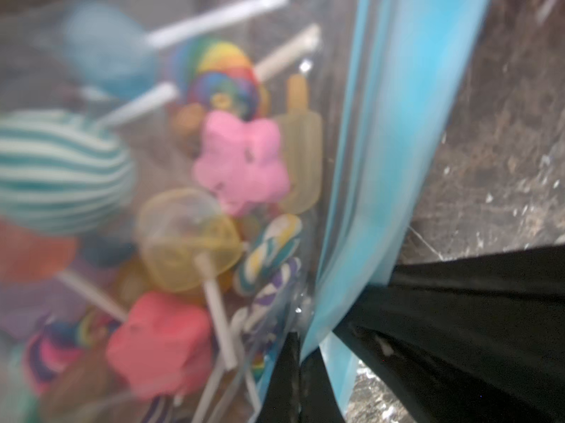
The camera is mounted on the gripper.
1. how much behind point <445, 310> is point <433, 245>
Give it in millimeters. Answer in a sentence.
Seen from the camera, point <433, 245> lies further off than point <445, 310> by about 52 mm.
2. What is the distance between point <529, 13> and point <353, 396>, measured point to point in millimeters? Answer in a sentence.
The direct distance between point <529, 13> and point <353, 396> works out to 179 mm.
3. How far away from the viewer does point <529, 13> sit in millimeters? Answer in a sentence.
The camera sees point <529, 13> at a depth of 88 mm.
4. depth from camera for point <451, 102>
Give it in millimeters. Answer in a sentence.
In camera coordinates, point <451, 102> has a depth of 90 mm.
5. Need depth of point <353, 396> from the camera. Give it in millimeters. Answer in a sentence.
Point <353, 396> lies at roughly 123 mm from the camera.
